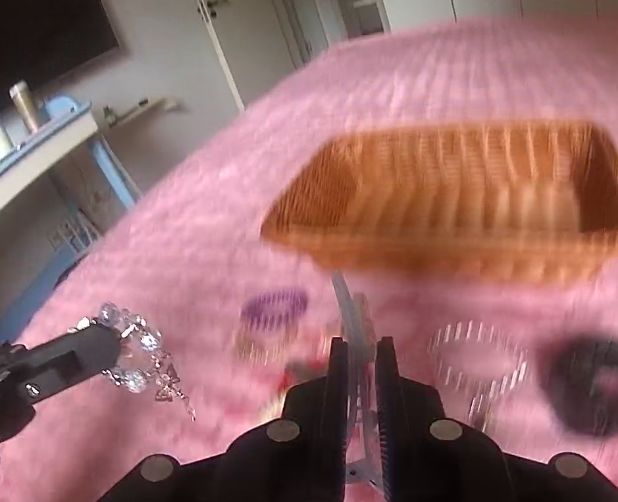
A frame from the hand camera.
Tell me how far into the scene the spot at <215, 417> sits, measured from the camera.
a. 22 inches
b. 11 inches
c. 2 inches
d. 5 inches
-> b.
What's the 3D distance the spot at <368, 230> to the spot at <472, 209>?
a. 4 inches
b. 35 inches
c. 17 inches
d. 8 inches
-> a.
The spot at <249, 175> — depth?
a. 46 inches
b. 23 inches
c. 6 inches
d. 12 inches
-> b.
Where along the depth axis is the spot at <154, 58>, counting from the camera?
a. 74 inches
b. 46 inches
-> a.
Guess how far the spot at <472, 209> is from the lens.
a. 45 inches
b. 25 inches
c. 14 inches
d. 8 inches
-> c.
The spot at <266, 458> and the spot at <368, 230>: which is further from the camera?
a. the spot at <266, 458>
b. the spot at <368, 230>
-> b.
